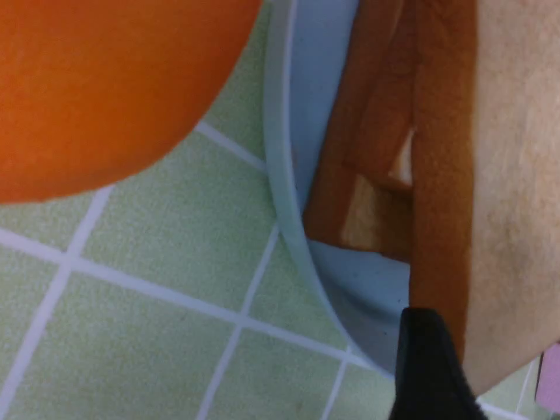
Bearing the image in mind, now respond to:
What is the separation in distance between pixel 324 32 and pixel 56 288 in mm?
100

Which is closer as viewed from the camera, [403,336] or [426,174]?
[403,336]

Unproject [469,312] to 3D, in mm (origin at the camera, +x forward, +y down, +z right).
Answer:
(132, 26, 49)

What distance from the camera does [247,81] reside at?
0.494 feet

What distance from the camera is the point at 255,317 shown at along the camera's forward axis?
161mm

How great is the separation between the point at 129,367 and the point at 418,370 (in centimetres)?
7.9

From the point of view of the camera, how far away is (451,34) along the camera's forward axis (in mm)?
129

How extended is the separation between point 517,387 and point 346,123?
199mm

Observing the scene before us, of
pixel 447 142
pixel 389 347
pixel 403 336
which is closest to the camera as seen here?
pixel 403 336

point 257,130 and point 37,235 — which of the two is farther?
point 257,130

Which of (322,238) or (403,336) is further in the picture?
(322,238)

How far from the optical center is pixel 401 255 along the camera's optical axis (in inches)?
6.40

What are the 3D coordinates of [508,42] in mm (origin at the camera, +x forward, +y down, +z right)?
(134, -43, 59)

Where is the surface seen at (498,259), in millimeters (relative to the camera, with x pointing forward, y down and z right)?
(138, 13, 59)

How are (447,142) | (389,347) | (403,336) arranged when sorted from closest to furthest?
1. (403,336)
2. (447,142)
3. (389,347)

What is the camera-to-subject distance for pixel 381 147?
0.141 meters

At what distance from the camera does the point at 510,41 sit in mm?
134

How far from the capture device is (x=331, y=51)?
15.8cm

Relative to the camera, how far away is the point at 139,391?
0.139m

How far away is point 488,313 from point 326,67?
8.4 cm

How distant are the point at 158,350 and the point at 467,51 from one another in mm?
110

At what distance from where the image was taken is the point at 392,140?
0.458 feet
